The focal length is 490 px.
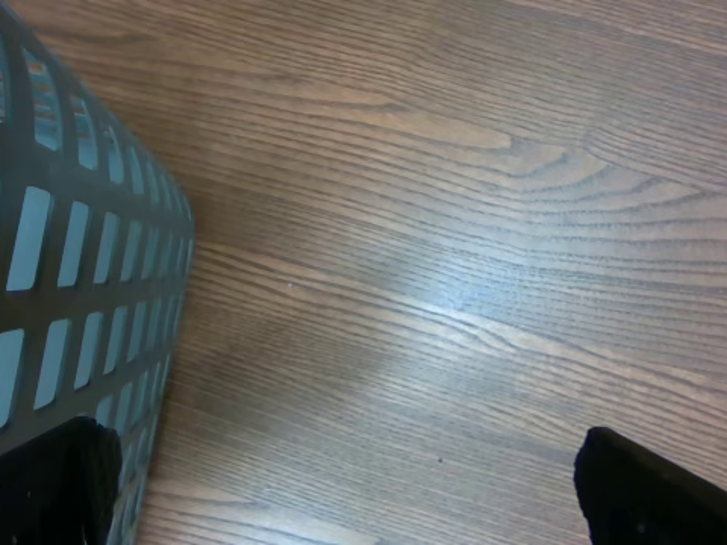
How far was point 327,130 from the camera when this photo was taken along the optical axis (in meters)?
0.332

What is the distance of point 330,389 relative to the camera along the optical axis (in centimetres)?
33.1

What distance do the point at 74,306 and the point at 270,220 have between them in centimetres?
18.7

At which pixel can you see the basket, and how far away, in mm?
[8, 259], 114 mm

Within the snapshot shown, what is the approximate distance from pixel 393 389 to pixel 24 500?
0.899 feet

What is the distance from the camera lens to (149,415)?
282 mm

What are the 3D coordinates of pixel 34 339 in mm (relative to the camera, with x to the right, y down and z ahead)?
(-91, 19, 131)

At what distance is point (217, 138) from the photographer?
33.1 centimetres

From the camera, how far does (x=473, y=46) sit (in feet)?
1.097

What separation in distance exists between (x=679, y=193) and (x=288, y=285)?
27.0 cm

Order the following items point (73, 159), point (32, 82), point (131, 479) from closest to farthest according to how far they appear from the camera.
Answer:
point (32, 82)
point (73, 159)
point (131, 479)

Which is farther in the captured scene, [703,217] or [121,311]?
[703,217]

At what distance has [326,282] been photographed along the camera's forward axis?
332 mm

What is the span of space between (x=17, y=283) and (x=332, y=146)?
0.240 metres

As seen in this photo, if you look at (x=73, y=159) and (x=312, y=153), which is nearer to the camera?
(x=73, y=159)

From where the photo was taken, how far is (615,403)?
334 mm

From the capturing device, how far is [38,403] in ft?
0.452

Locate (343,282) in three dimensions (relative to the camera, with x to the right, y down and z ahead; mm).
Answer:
(-14, 7, 332)
